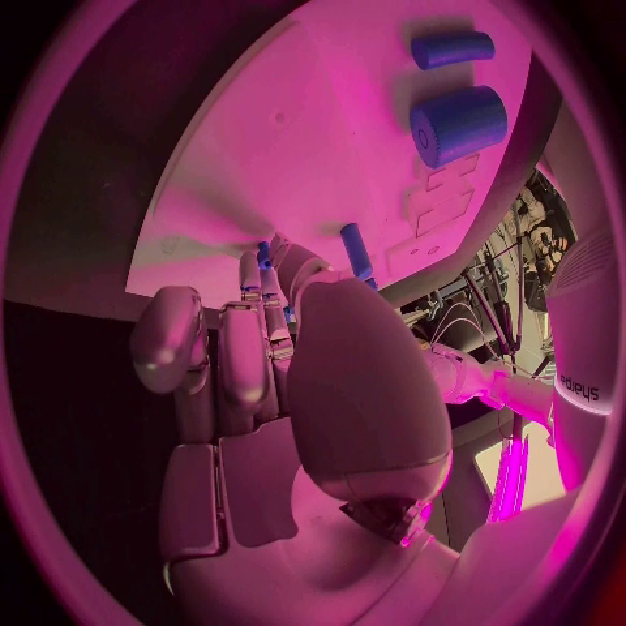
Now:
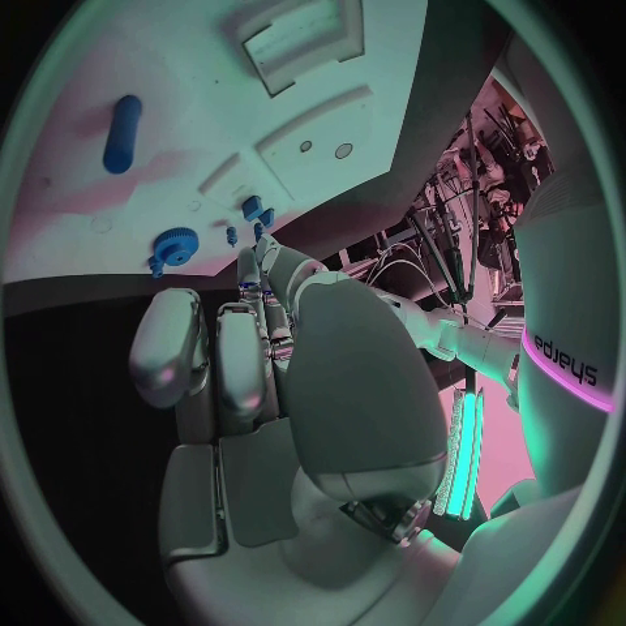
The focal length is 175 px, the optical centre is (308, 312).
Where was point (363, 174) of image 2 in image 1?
[437, 257]
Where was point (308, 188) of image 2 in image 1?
[403, 271]
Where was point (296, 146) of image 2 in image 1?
[409, 250]
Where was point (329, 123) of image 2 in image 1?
[430, 237]
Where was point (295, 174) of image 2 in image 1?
[400, 264]
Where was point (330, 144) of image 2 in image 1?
[426, 247]
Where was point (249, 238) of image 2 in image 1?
hidden
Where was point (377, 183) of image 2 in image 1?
[444, 259]
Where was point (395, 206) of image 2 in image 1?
[453, 270]
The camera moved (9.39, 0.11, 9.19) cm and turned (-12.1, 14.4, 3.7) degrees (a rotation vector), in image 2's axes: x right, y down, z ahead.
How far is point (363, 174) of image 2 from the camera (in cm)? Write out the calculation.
Same point in image 1: (437, 257)
Lens distortion: too large to triangulate
Depth ≈ 23.4 cm
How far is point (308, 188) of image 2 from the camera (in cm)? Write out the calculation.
Same point in image 1: (403, 271)
Lens distortion: too large to triangulate
Depth ≈ 22.0 cm
